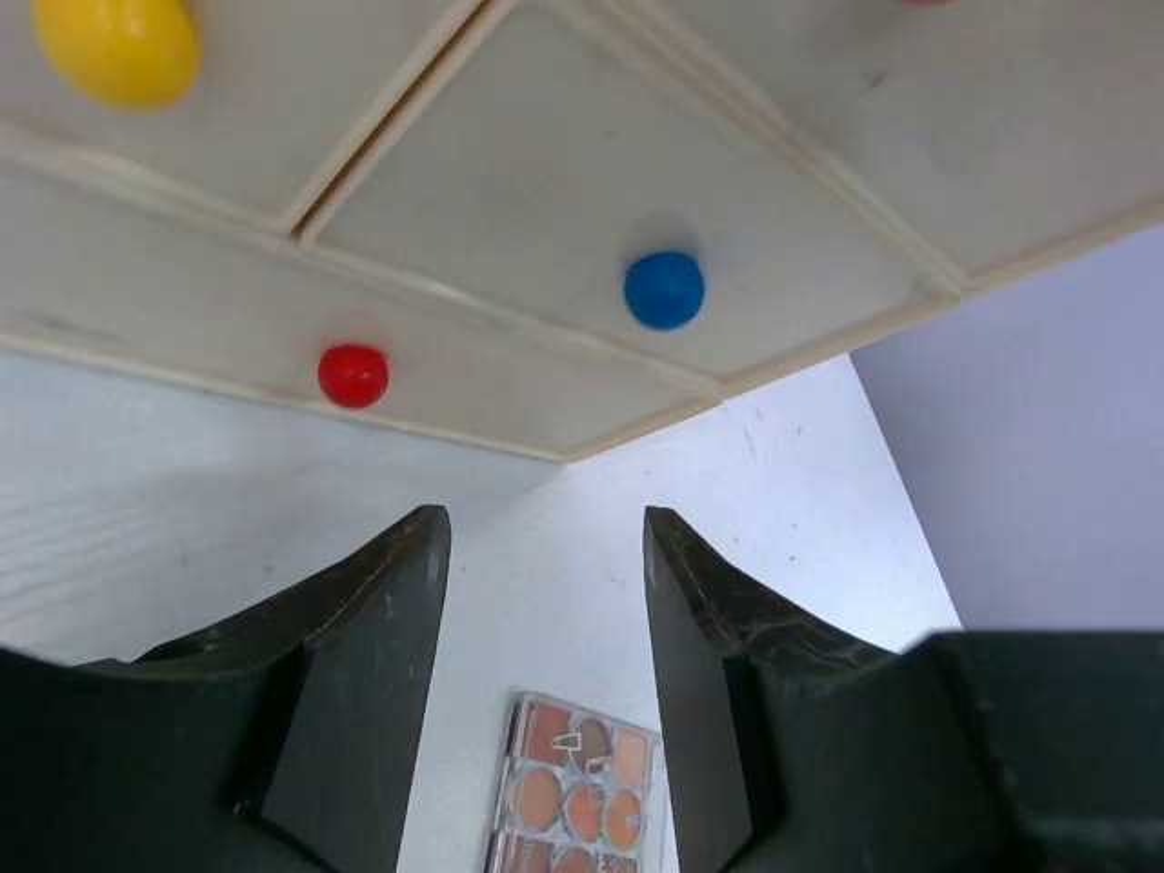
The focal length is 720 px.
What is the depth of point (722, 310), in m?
0.187
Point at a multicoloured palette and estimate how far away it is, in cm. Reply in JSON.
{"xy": [584, 773], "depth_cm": 25.0}
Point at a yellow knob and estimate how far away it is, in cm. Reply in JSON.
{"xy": [128, 53], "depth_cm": 9.4}
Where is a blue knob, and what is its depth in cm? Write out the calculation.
Position in the image: (664, 280)
Edge pixels: (624, 291), (704, 291)
Apparent size = 704 − 624 = 80 px
Physical size ≈ 1.8 cm
Distance = focal length × physical size ÷ apparent size = 720 × 1.8 ÷ 80 = 16.2 cm
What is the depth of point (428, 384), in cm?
21.8
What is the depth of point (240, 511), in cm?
20.4
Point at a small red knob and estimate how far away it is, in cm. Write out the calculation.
Position in the image: (353, 371)
Edge pixels: (319, 376), (388, 376)
Apparent size = 388 − 319 = 69 px
Physical size ≈ 1.8 cm
Distance = focal length × physical size ÷ apparent size = 720 × 1.8 ÷ 69 = 18.8 cm
